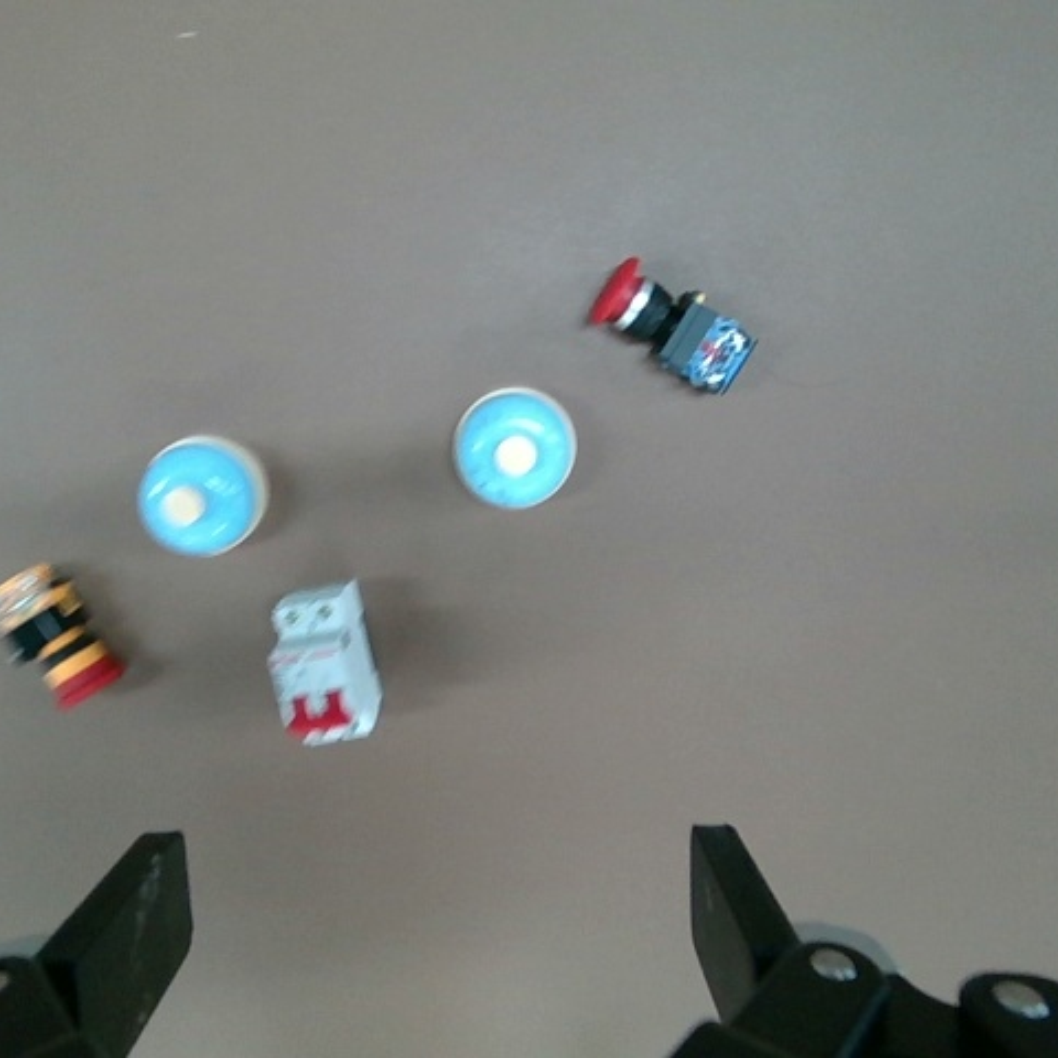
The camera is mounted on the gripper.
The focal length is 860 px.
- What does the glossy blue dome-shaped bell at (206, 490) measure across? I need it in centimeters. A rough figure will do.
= 6
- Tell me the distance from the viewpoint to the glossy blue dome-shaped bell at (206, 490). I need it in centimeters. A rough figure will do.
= 43
